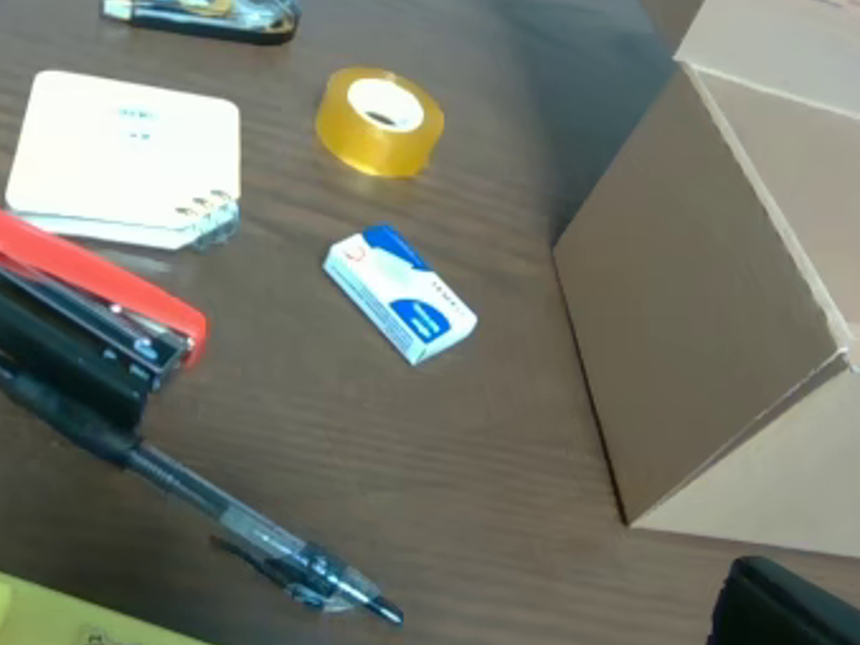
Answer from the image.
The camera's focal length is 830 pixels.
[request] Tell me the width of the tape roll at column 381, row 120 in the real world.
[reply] 5.1 cm
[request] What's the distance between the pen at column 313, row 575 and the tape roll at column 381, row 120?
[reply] 20.9 cm
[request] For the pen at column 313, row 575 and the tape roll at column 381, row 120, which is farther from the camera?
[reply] The tape roll
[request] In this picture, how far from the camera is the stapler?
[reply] 24.2 cm
